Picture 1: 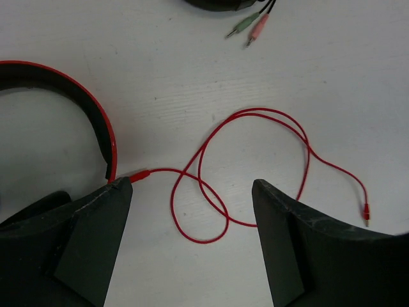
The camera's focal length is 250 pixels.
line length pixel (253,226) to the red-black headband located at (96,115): 22.4 cm
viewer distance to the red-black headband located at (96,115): 24.6 cm
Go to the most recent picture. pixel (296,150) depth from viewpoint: 31.6 cm
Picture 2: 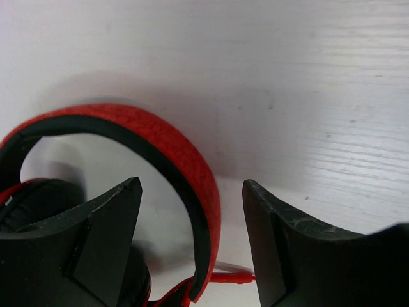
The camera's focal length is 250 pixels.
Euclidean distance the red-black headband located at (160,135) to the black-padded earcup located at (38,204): 10.5 cm
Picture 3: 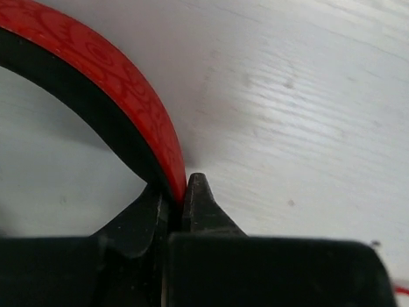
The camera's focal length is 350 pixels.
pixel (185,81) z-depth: 13.4 cm
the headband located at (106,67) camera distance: 9.5 cm
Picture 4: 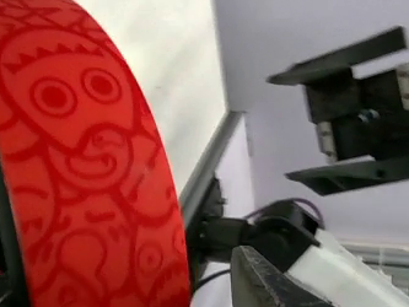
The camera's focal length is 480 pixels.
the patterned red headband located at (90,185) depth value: 8.9 cm
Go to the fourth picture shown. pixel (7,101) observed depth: 8.6 cm
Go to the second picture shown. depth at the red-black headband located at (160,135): 14.4 cm
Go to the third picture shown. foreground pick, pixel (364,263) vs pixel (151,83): pixel (364,263)
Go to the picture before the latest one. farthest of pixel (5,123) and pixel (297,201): pixel (297,201)
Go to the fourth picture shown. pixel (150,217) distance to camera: 9.8 cm
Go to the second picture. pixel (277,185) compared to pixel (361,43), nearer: pixel (361,43)
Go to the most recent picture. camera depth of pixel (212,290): 71.2 cm
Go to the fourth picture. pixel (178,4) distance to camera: 54.6 cm
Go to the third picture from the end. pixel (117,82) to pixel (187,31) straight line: 5.9 cm
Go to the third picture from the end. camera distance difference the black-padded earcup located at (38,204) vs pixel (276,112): 3.0 cm
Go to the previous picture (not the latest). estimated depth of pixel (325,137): 14.9 cm
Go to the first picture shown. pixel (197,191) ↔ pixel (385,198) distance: 26.7 cm
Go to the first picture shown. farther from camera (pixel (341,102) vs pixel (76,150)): pixel (341,102)
